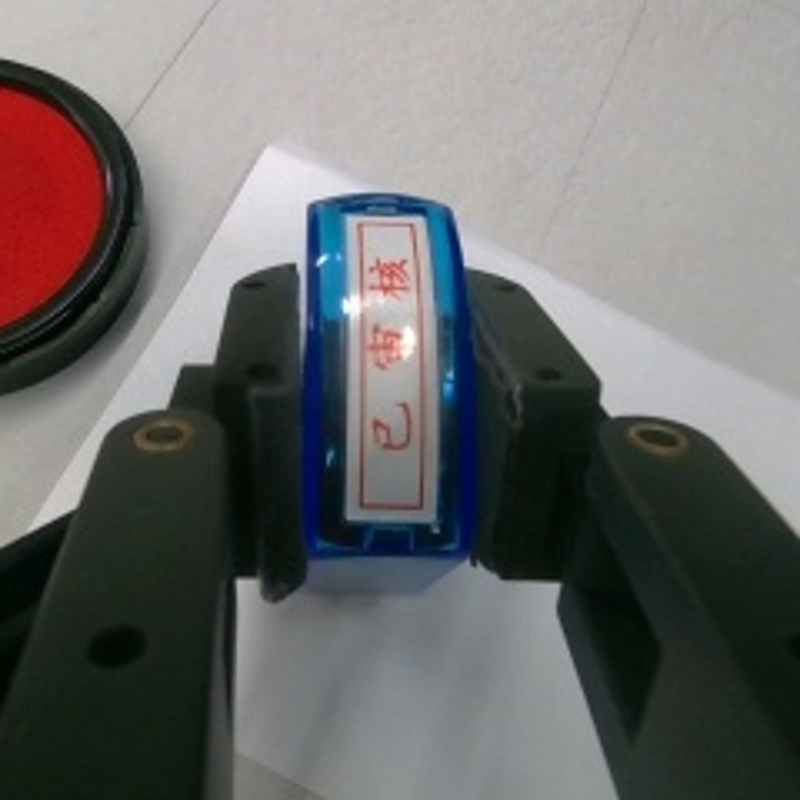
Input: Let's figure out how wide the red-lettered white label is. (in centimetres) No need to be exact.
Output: 1 centimetre or so.
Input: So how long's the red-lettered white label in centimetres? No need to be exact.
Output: Around 4 centimetres, longest side.
